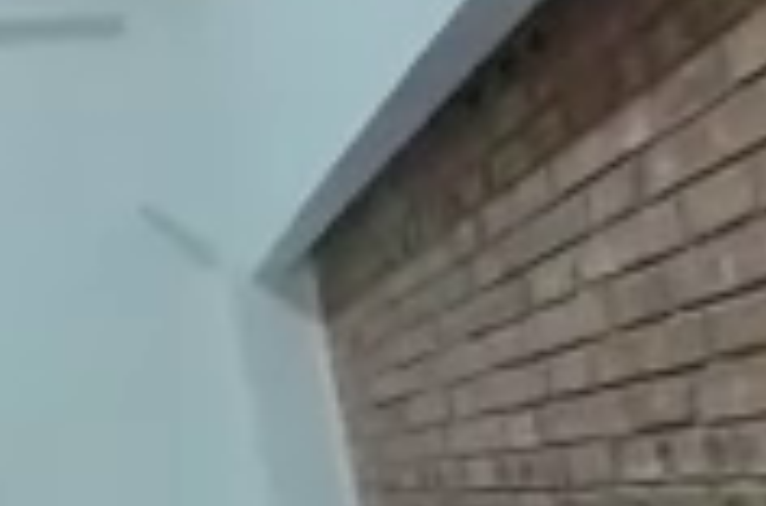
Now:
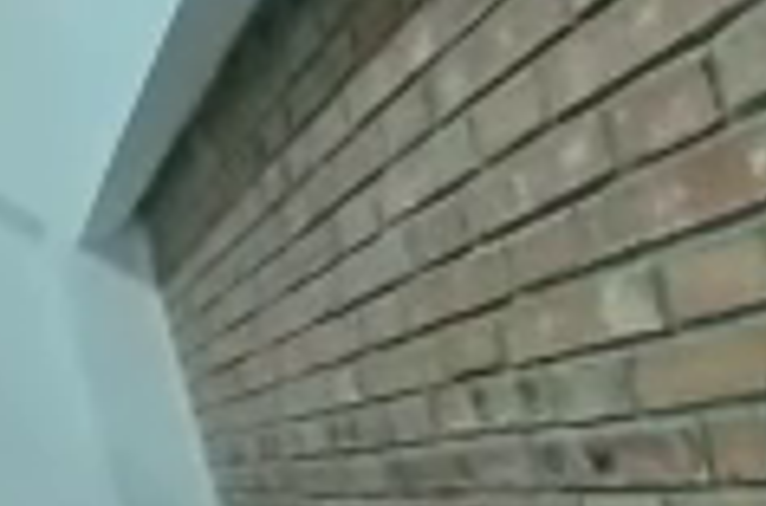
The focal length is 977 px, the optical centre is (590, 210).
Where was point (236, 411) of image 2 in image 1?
[397, 445]
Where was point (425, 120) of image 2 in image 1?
[632, 197]
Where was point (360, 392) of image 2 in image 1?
[538, 436]
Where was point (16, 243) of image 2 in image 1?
[187, 269]
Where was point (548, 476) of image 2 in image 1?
out of view
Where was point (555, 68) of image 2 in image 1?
out of view
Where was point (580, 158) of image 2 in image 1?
out of view
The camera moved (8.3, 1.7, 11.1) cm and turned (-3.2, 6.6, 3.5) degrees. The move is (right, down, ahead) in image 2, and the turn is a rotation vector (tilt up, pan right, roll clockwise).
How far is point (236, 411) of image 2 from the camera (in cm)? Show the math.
Same point in image 1: (397, 445)
Lens distortion: too large to triangulate
Depth by eye ≈ 170.0 cm
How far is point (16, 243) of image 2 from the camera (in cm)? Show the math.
Same point in image 1: (187, 269)
Lens distortion: too large to triangulate
Depth by eye ≈ 199.3 cm
